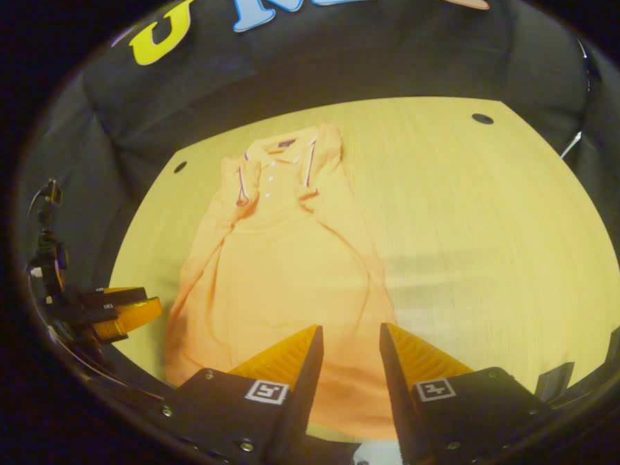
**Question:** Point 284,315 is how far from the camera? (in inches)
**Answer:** 9.3in.

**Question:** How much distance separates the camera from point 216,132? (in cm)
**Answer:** Point 216,132 sits about 63.4cm away.

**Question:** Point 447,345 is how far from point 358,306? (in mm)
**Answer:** About 106mm apart.

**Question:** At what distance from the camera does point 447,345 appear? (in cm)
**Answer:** It's roughly 16.4cm from the lens.

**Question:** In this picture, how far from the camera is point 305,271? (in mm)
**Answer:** It's 260mm away.

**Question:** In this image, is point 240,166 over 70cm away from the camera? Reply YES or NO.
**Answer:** NO.

